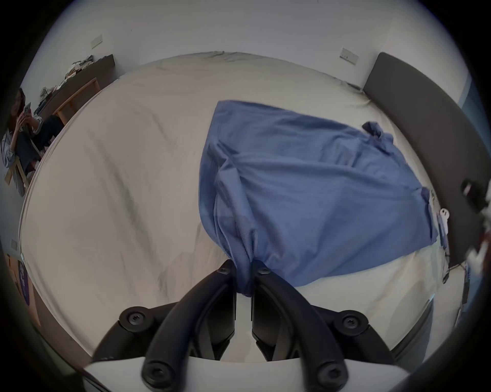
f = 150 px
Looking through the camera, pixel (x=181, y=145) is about 21 cm away.
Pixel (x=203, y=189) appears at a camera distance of 17 cm.
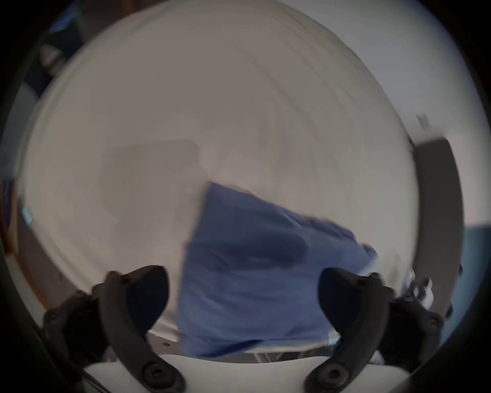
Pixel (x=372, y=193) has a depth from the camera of 28 cm.
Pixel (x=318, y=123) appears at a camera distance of 22 cm.
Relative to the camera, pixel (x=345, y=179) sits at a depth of 23 cm.
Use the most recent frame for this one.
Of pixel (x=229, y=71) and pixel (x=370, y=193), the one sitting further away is pixel (x=370, y=193).
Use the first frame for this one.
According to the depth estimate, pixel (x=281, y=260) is 14 cm from the camera.
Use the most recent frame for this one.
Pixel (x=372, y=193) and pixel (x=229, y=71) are 41 cm apart.
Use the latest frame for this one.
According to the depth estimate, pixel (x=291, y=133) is 20 cm from the camera.
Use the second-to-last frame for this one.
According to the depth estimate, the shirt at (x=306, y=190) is 19 cm from the camera.
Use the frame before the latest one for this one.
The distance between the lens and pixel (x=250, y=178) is 19 cm.
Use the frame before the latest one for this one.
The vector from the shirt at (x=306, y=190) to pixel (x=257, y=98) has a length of 28 cm.
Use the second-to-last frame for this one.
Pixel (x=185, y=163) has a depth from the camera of 20 cm.
